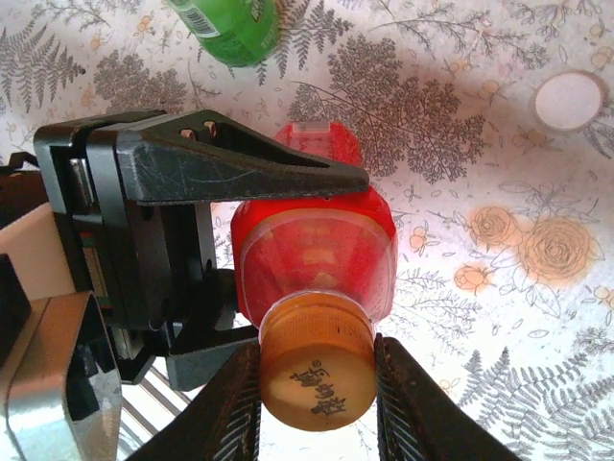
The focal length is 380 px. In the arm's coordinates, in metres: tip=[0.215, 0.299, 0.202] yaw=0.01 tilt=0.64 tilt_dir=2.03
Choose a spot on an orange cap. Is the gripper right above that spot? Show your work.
Orange cap: at (317, 369)
Spot straight below the gripper: (316, 359)
Offset right in the picture: about 0.003 m
Offset up in the picture: about -0.001 m
Picture right, in the arm's axes = (cos(yaw), sin(yaw)) = (cos(0.01), sin(0.01)) = (1.000, 0.010)
Picture up, in the arm's axes = (-sin(yaw), cos(yaw)) = (-0.010, 1.000)
Move = offset right * picture right + offset up * picture up = 0.003 * (1.000, 0.010) + (-0.001) * (-0.010, 1.000) = (0.003, -0.001) m
Target = tip + move = (0.215, 0.299) + (0.003, -0.001) = (0.218, 0.298) m
Length of the move = sqrt(0.003^2 + (-0.001)^2) = 0.003 m
Lined up (within 0.02 m)? 0.003 < 0.02, so yes
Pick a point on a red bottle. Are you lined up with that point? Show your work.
Red bottle: at (317, 241)
Spot straight below the gripper: (316, 359)
Offset right in the picture: about -0.005 m
Offset up in the picture: about 0.031 m
Picture right, in the arm's axes = (cos(yaw), sin(yaw)) = (cos(0.01), sin(0.01)) = (1.000, 0.010)
Picture up, in the arm's axes = (-sin(yaw), cos(yaw)) = (-0.010, 1.000)
Move = offset right * picture right + offset up * picture up = -0.005 * (1.000, 0.010) + 0.031 * (-0.010, 1.000) = (-0.005, 0.031) m
Target = tip + move = (0.215, 0.299) + (-0.005, 0.031) = (0.210, 0.330) m
Length of the move = sqrt((-0.005)^2 + 0.031^2) = 0.031 m
Lined up (within 0.02 m)? 0.031 >= 0.02, so no
